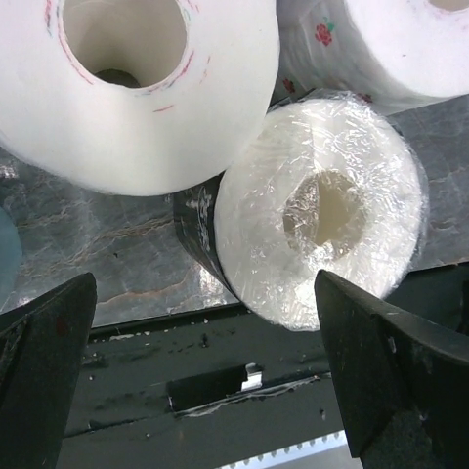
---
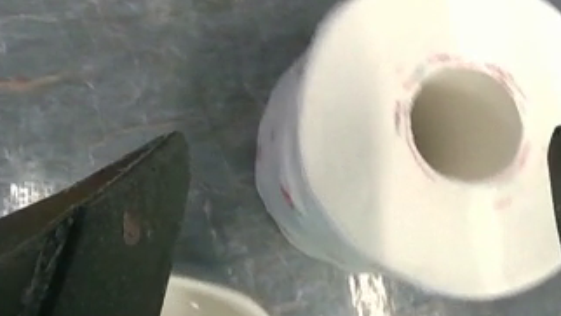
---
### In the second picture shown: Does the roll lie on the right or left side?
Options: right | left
right

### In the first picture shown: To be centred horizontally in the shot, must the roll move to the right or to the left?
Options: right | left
right

